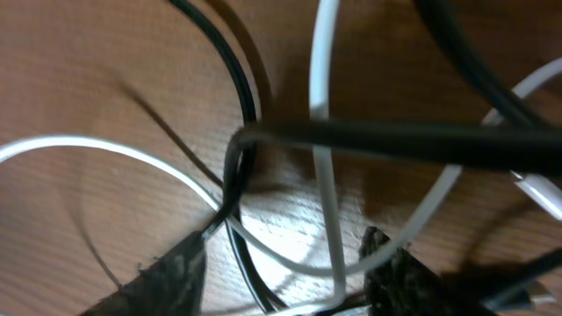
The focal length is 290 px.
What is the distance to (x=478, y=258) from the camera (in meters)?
0.107

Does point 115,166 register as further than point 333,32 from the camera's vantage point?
Yes

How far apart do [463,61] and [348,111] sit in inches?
1.49

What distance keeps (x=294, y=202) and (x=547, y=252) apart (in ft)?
0.304

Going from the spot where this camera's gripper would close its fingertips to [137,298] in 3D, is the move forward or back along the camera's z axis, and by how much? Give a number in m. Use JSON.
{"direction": "back", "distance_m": 0.037}

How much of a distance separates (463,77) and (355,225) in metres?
0.064

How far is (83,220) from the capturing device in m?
0.137

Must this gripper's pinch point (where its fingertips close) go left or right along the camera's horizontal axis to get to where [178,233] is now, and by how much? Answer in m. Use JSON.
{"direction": "left", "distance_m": 0.045}

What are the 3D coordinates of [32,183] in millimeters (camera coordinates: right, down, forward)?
(-120, 13, 137)

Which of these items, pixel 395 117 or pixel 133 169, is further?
pixel 133 169

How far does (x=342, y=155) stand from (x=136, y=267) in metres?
0.112

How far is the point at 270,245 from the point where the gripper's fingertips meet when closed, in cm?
2.7

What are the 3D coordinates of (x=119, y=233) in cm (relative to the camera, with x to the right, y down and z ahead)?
(-7.5, 3.6, 13.5)

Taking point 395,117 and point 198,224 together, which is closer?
point 395,117

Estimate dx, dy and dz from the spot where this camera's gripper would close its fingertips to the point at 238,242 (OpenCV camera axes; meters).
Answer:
(-0.017, 0.001, 0.025)

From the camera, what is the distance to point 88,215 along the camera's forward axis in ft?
0.445

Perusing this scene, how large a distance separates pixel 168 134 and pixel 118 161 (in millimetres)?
29

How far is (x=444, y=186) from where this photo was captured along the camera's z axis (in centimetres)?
10.2

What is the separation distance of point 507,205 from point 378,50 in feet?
0.235

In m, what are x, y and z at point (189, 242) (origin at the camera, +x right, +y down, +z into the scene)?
(-0.027, 0.026, 0.085)

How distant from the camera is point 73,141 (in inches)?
4.96

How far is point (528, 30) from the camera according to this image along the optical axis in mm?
87

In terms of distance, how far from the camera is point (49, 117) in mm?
126

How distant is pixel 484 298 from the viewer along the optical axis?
0.103 meters

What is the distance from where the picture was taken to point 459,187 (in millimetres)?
102
